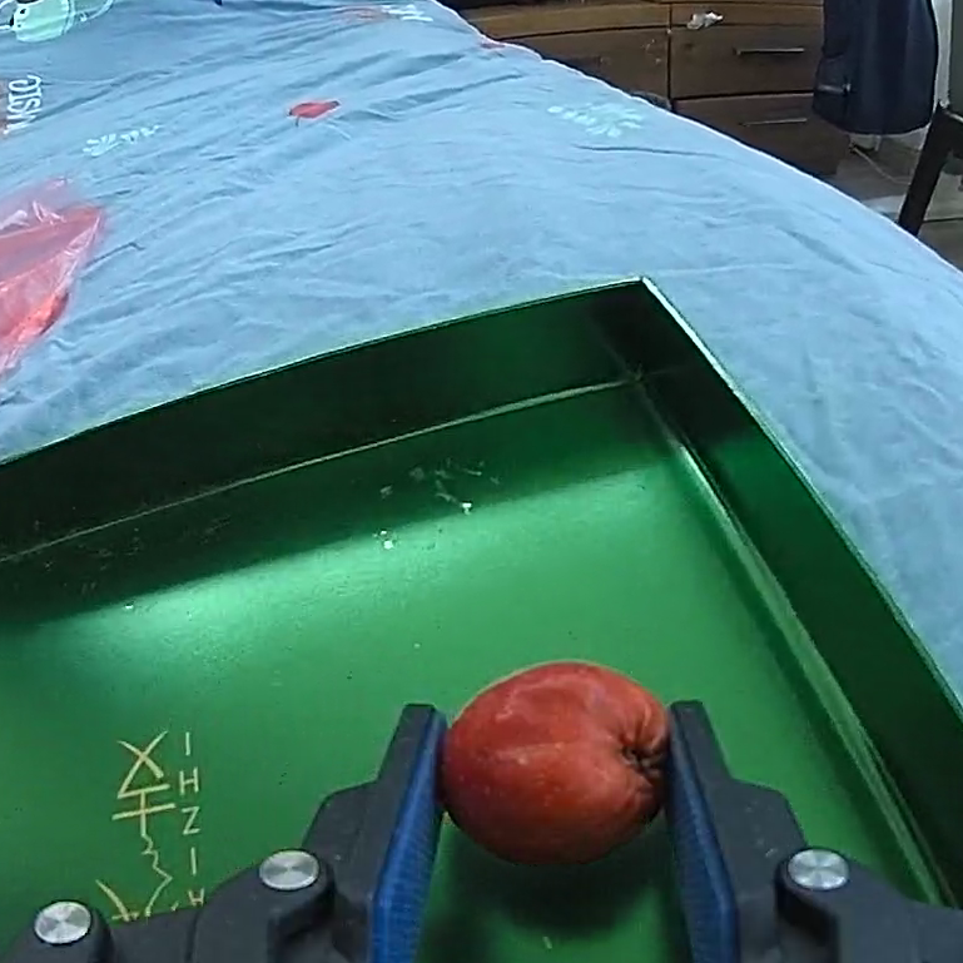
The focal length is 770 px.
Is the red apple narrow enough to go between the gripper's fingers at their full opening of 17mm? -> No.
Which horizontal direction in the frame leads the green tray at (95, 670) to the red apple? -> right
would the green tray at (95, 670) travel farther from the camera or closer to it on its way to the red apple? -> closer
